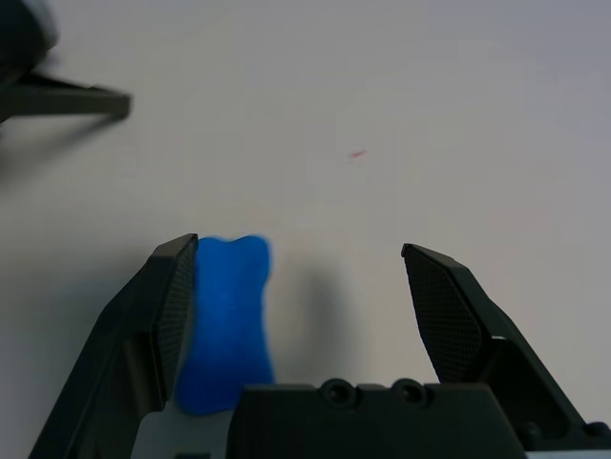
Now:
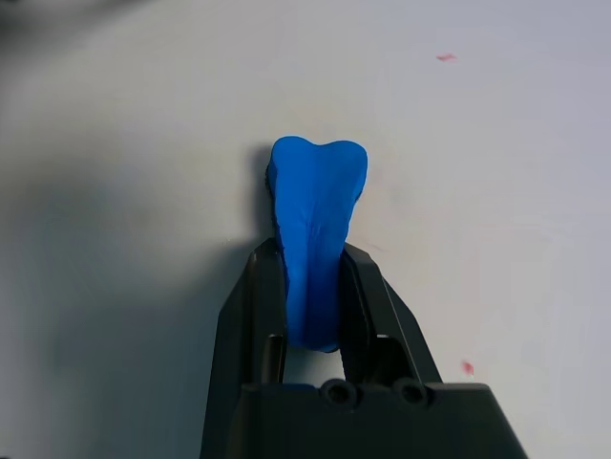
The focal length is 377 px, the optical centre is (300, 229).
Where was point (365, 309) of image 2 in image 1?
on the gripper
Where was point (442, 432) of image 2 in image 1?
on the gripper
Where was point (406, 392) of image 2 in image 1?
on the gripper
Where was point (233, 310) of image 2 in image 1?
on the gripper
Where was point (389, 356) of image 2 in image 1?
on the gripper
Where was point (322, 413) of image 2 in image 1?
on the gripper
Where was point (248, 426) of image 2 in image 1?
on the gripper
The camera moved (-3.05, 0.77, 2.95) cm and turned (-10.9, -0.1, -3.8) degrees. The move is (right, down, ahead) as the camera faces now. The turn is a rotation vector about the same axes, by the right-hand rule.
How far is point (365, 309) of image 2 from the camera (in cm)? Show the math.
Same point in image 1: it moves with the camera, so can't triangulate
Depth ≈ 9.4 cm
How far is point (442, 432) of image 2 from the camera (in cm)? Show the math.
Same point in image 1: it moves with the camera, so can't triangulate
Depth ≈ 5.9 cm
